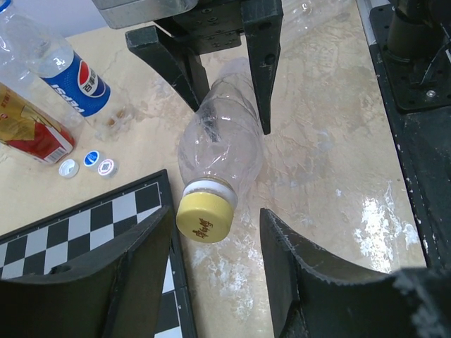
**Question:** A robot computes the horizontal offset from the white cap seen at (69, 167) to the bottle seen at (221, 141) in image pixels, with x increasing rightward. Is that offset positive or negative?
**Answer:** positive

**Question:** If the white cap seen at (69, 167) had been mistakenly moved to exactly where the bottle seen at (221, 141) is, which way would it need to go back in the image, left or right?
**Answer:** left

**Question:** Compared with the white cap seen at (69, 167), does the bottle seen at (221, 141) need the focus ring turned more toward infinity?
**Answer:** no

